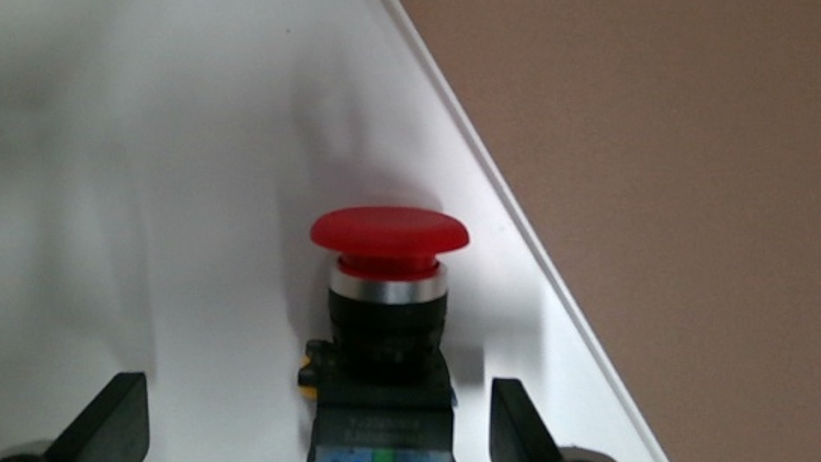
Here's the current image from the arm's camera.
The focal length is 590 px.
| the button at [381, 375] target offset from the gripper tips | 15 millimetres to the right, 16 millimetres up, 24 millimetres back |
